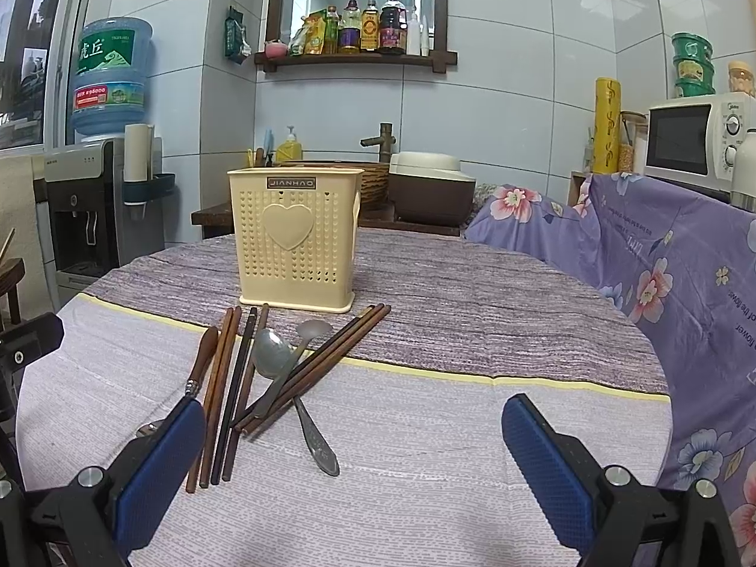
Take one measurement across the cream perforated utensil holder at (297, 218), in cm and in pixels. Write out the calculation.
Actual span ≈ 13.5 cm
Edges: (235, 237), (355, 241)
Span in pixels = √((355 - 235)² + (241 - 237)²) = 120 px
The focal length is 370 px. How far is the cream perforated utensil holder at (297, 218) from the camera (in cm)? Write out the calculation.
Depth = focal length × actual span / span in pixels = 370 × 13.5 / 120 = 41.6 cm
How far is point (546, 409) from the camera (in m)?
0.250
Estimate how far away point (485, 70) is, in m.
1.153
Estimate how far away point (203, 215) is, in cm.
104.6
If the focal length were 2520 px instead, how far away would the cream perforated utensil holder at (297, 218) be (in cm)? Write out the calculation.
Depth = focal length × actual span / span in pixels = 2520 × 13.5 / 120 = 283.5 cm
